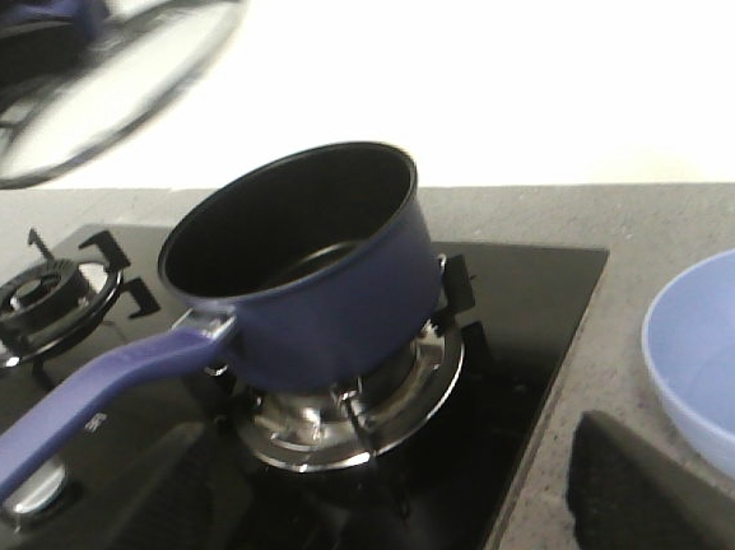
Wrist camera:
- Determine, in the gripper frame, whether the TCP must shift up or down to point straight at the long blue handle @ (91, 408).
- down
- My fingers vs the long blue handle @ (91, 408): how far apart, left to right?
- left: 12.6 cm
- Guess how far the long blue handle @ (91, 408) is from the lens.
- 26.4 cm
